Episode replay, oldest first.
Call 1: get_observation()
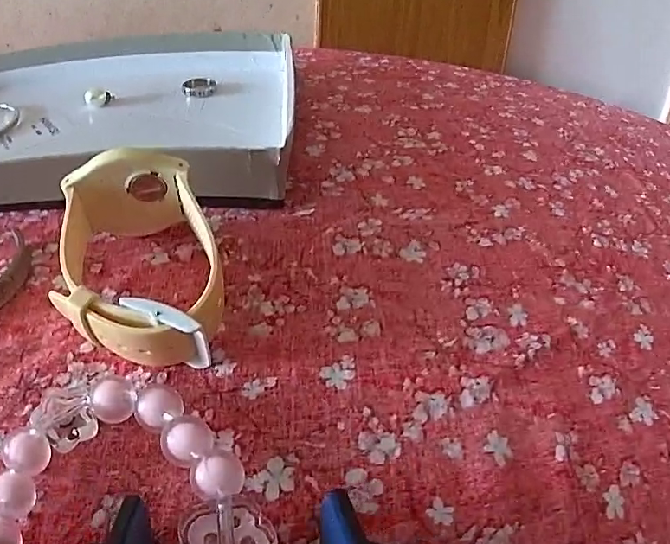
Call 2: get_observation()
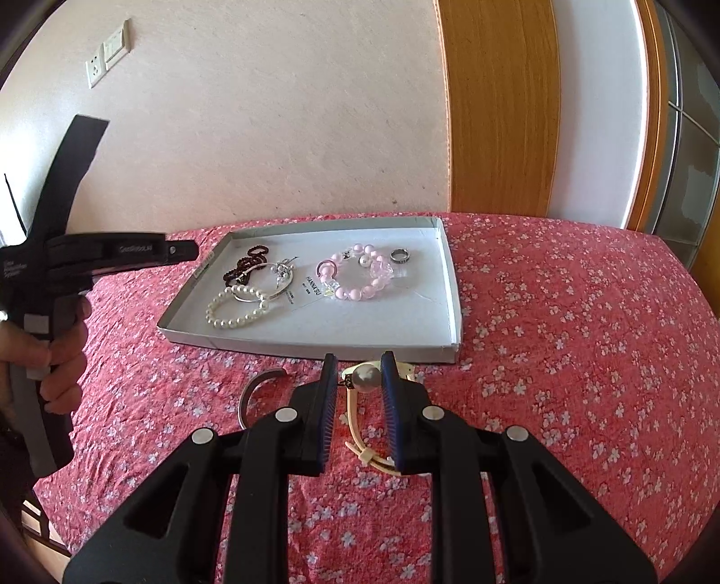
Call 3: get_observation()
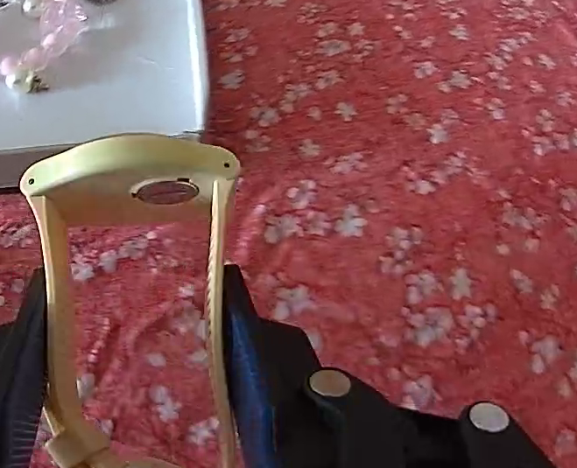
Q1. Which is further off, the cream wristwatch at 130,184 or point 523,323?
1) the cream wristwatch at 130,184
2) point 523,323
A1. 2) point 523,323

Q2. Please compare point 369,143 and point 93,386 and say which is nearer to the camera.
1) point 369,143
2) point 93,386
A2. 2) point 93,386

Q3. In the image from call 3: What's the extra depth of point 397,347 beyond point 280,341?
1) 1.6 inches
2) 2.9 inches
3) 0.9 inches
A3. 2) 2.9 inches

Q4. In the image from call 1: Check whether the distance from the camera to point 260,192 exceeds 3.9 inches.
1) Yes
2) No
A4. 1) Yes

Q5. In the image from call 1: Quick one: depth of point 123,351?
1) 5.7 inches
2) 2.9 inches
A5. 1) 5.7 inches

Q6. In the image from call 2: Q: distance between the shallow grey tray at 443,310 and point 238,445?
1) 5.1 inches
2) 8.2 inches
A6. 2) 8.2 inches

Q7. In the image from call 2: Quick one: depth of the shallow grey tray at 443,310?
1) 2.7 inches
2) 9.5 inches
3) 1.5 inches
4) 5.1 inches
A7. 2) 9.5 inches

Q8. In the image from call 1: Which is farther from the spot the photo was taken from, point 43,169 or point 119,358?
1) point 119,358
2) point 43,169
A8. 2) point 43,169

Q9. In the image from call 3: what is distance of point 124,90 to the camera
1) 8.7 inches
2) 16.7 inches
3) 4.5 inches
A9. 1) 8.7 inches

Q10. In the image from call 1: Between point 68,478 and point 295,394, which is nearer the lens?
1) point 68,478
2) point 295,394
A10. 1) point 68,478

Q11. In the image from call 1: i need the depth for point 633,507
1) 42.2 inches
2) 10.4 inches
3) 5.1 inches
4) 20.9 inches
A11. 3) 5.1 inches

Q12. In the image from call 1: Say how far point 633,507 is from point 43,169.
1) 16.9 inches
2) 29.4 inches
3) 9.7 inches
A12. 3) 9.7 inches

